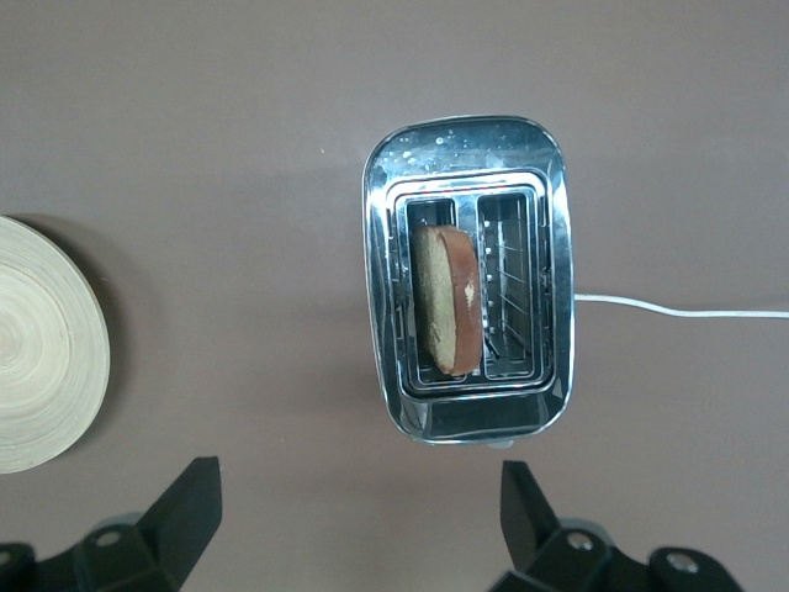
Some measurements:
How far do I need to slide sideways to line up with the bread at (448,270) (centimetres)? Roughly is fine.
Roughly 5 centimetres right.
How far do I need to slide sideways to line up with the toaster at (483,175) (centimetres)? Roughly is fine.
Roughly 8 centimetres right.
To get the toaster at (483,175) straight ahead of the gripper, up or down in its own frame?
The gripper should go up.
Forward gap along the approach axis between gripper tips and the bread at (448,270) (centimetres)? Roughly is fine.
Close to 16 centimetres.
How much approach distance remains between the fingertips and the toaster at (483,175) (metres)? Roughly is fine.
Approx. 0.20 metres.
